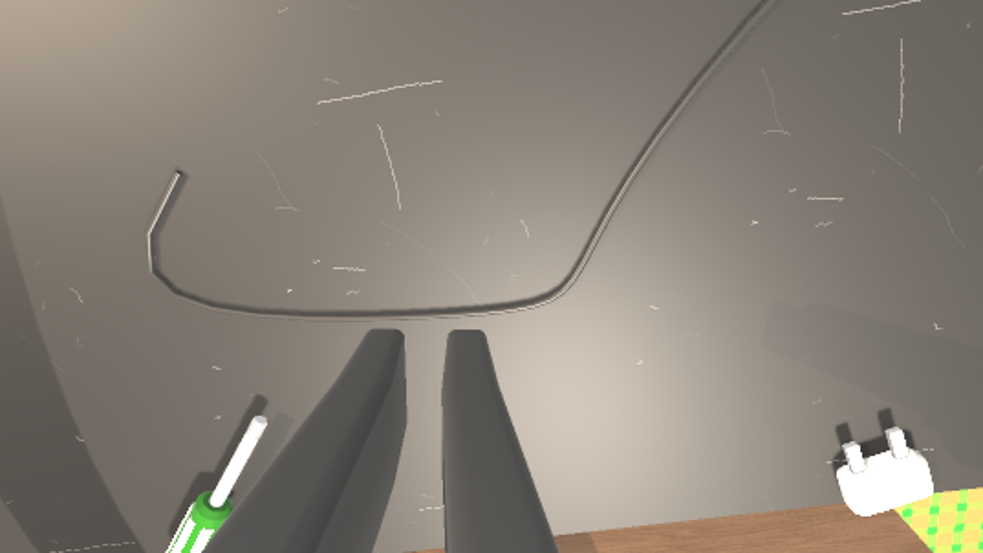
Would the gripper still be short of the screwdriver after advancing 8.1 cm in the direction it points? True or false?
True.
Suppose you drive the end effector forward by 10 cm. Would you still come up short of the charger? True or false?
True.
distance from fingertips to the spot at pixel (x=513, y=237)? Round it. Tell me briefly.
Estimated at 16 cm.
Measure how far the spot at pixel (x=740, y=180) is from the gripper's fingertips. Round it. Tell me briefly.
I'd put it at 21 cm.
What is the fingertip distance to the spot at pixel (x=43, y=422)? Round it. Tell me briefly.
It measures 31 cm.
Relative to the gripper, how far over to the left or right is the screwdriver? Round it. Tell me briefly.
Something like 13 cm left.
Is the charger right of the gripper or left of it? Tell me briefly.
Confirmed: right.
Gripper-frame vertical error to the charger? Round it. Tell me briefly.
That's 14 cm down, gripper frame.
